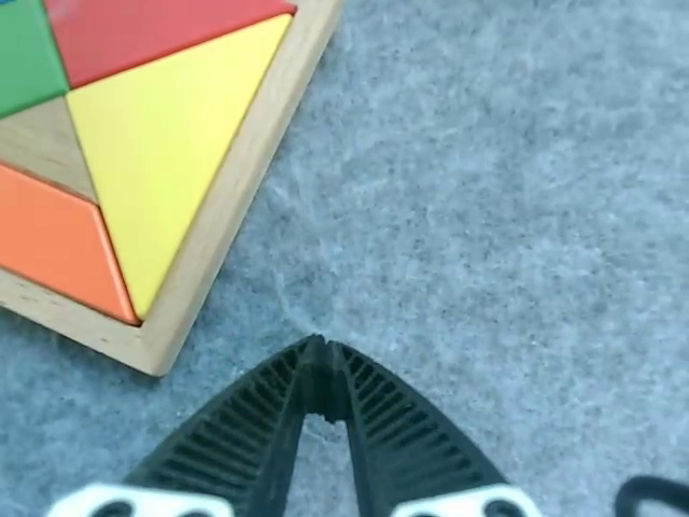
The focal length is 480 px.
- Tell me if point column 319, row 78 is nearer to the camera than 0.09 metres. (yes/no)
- No
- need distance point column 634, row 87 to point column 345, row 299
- 0.108 metres
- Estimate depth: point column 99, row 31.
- 0.139 metres
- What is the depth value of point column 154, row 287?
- 0.129 metres
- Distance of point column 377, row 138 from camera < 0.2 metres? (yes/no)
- Yes
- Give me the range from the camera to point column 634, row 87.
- 0.147 metres
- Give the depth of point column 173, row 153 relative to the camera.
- 0.134 metres
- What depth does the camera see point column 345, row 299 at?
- 0.138 metres
